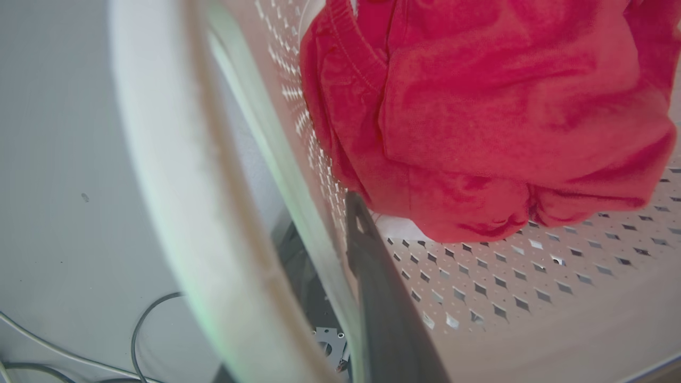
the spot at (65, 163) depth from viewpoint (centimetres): 22.6
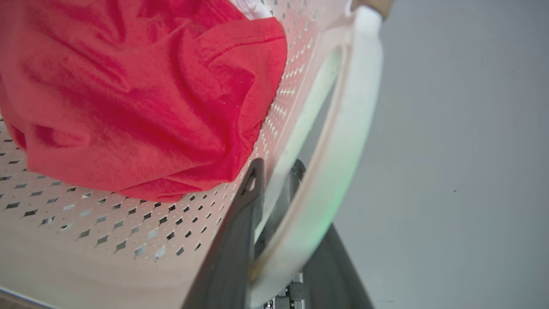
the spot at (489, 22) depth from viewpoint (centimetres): 37.0
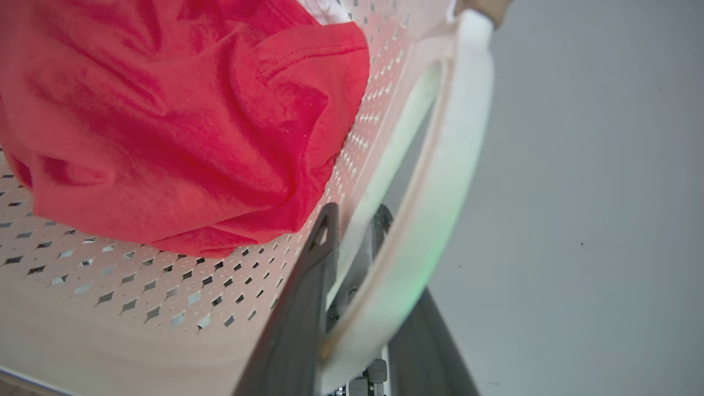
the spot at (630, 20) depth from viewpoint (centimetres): 35.7
